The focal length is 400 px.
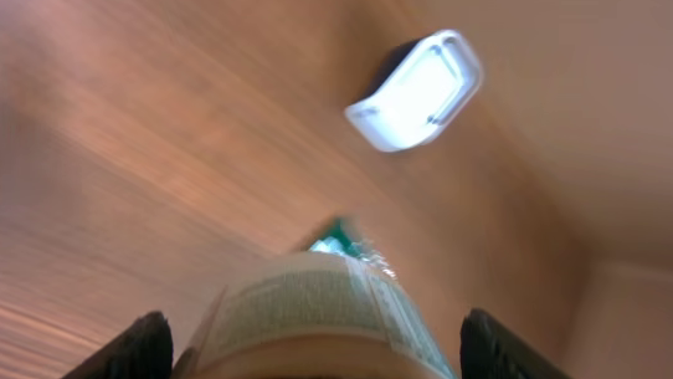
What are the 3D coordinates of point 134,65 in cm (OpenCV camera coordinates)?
(-17.8, -11.0, 34.7)

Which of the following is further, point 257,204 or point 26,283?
point 257,204

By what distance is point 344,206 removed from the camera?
48.5cm

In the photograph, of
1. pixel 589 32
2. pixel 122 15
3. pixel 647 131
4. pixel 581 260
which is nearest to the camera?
pixel 122 15

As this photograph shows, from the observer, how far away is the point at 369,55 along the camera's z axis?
49.6cm

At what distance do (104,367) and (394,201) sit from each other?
0.477 m

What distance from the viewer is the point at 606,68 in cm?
51.6

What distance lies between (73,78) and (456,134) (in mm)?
476

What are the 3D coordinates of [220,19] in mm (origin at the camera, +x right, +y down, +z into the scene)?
(-114, -167, 389)

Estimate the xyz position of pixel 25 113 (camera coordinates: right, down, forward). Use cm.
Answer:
(-24.4, -5.9, 30.4)

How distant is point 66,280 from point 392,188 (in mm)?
369

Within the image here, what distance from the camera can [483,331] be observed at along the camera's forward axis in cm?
8.1

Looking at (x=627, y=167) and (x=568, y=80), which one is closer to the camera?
(x=568, y=80)

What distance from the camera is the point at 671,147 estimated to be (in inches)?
23.10

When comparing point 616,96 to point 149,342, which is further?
point 616,96

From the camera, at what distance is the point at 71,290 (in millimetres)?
326

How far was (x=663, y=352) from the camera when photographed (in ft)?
2.399

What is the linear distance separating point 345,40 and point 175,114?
0.722 ft

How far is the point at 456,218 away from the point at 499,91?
0.215m

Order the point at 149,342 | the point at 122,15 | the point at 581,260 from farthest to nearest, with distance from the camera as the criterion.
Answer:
the point at 581,260
the point at 122,15
the point at 149,342

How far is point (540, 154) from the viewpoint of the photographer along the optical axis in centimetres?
72.3

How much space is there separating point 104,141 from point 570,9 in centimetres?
50.7

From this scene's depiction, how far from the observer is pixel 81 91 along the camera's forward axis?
1.065 ft
